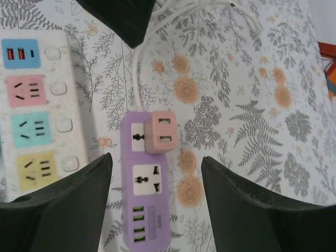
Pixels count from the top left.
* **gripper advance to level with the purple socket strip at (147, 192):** 0.027 m.
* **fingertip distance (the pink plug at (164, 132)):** 0.073 m.
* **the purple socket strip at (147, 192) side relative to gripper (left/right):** Left.
